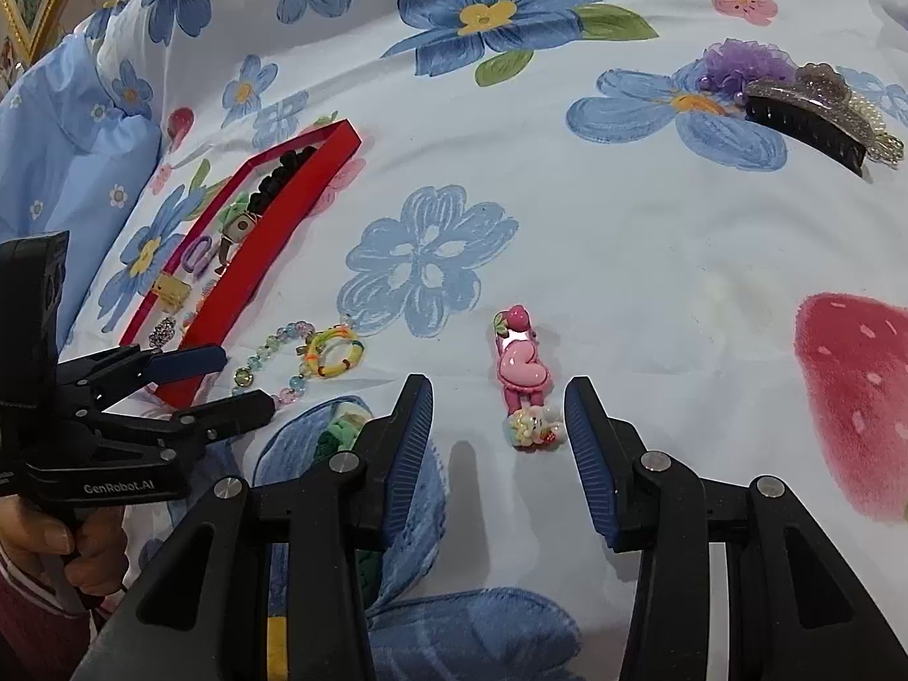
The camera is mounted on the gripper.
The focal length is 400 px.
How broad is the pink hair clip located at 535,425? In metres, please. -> 0.019
